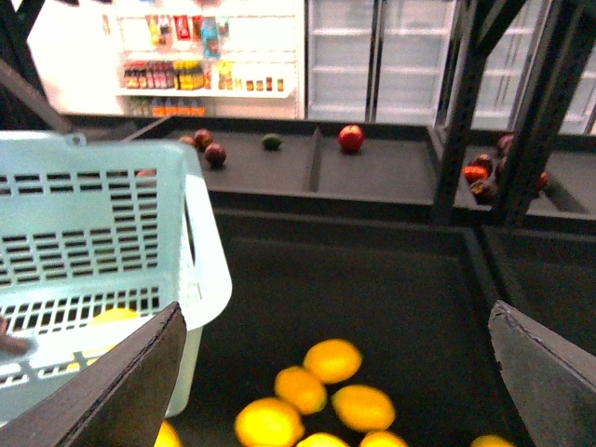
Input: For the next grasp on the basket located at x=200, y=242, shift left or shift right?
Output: left
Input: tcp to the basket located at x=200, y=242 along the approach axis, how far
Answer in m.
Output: 0.182 m
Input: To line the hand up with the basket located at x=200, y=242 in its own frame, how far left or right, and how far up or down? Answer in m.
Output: left: 0.089 m and down: 0.093 m
